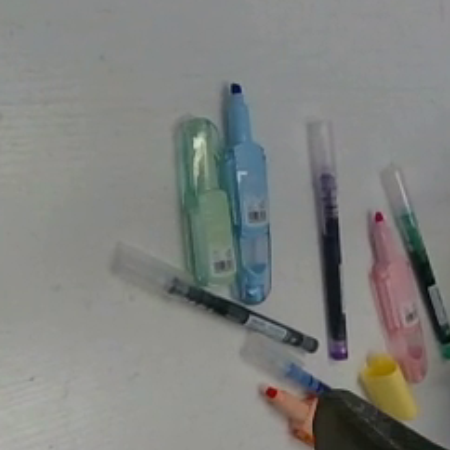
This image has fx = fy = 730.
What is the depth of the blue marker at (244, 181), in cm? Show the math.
Real size ~ 11.6 cm
Edges: (239, 84), (251, 303)
Size in pixels = sqrt((251 - 239)**2 + (303 - 84)**2) = 219 px
Distance from the camera = focal length * real size / size in pixels = 730 * 11.6 / 219 = 38.7 cm
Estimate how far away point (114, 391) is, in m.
0.364
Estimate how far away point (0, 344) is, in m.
0.331
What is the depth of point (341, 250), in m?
0.443
